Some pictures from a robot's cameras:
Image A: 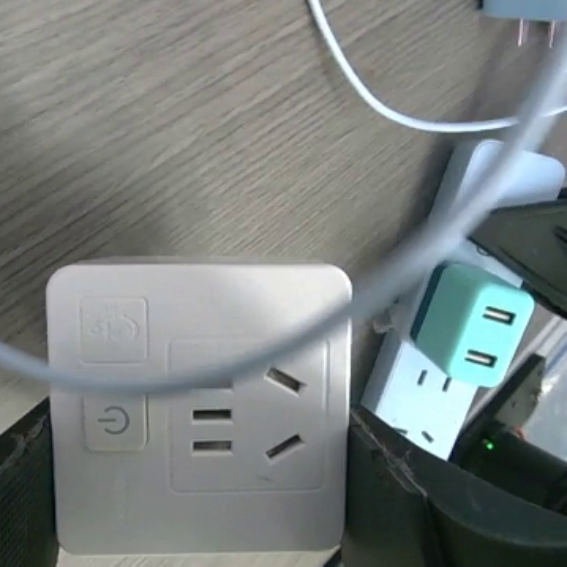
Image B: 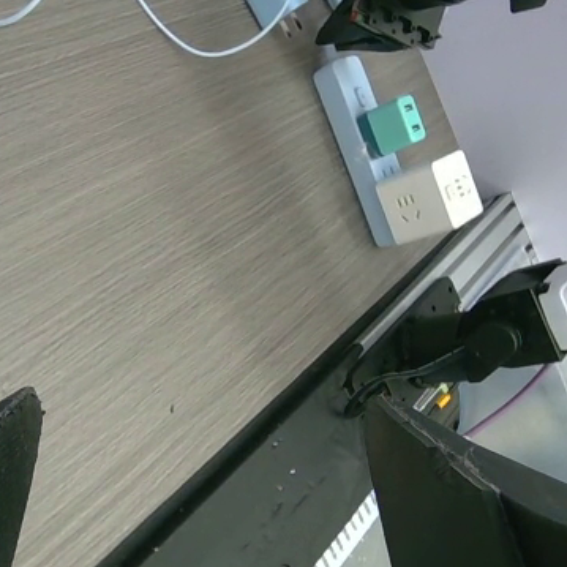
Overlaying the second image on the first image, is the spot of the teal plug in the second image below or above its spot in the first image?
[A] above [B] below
[A] above
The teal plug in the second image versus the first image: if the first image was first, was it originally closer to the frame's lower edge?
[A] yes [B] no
[A] yes
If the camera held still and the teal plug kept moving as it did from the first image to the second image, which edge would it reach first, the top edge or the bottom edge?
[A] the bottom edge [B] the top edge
[B] the top edge
